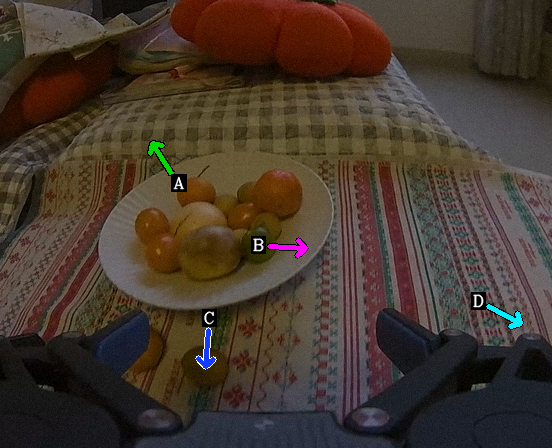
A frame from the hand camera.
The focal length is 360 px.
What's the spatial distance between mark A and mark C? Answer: Approx. 30.6 cm
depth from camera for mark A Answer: Approx. 43.4 cm
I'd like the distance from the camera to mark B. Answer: Approx. 28.2 cm
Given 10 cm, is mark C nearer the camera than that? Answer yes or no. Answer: No
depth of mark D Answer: Approx. 24.2 cm
